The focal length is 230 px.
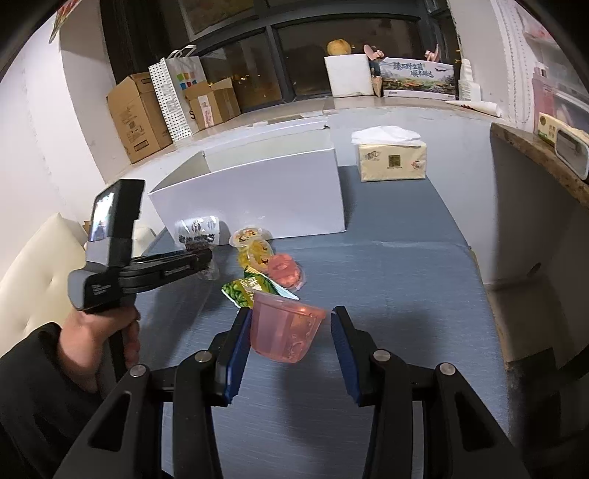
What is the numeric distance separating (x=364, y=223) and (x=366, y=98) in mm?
561

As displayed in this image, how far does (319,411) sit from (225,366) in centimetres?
13.0

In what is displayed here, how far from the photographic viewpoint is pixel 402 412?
0.044m

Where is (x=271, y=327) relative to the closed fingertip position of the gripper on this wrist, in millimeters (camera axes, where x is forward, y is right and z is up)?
(-31, -10, 4)

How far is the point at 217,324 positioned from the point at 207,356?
0.178 m

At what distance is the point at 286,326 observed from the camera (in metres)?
0.096

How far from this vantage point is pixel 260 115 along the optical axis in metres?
0.650

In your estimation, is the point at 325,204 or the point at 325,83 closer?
the point at 325,204

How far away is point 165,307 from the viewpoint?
274mm

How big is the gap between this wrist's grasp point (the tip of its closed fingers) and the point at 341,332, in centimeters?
4.3

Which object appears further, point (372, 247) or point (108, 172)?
point (108, 172)

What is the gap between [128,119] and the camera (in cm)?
65.6

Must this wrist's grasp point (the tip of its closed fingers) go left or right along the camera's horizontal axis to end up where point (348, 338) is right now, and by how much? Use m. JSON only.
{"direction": "right", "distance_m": 0.022}

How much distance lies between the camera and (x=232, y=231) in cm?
32.7

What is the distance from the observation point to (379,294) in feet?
0.725

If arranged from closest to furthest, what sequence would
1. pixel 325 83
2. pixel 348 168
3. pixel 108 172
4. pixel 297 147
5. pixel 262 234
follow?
pixel 262 234 < pixel 297 147 < pixel 348 168 < pixel 108 172 < pixel 325 83

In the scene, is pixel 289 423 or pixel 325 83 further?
pixel 325 83

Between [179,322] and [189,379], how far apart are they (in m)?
0.222

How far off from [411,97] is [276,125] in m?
0.515

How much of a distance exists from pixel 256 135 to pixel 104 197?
0.330 meters

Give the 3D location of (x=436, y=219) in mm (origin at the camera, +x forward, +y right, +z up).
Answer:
(283, 217, 52)

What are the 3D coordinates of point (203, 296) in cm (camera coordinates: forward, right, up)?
(27.4, -11.2, -5.4)

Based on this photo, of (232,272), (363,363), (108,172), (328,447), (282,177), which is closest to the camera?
(363,363)

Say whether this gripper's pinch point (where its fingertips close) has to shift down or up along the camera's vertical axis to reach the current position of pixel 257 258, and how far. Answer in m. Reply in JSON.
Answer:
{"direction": "up", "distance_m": 0.032}

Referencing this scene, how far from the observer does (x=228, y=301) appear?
0.260 m

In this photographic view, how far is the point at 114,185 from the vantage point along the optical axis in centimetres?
15.2

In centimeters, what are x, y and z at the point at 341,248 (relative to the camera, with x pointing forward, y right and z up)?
(28.3, 6.6, 0.8)
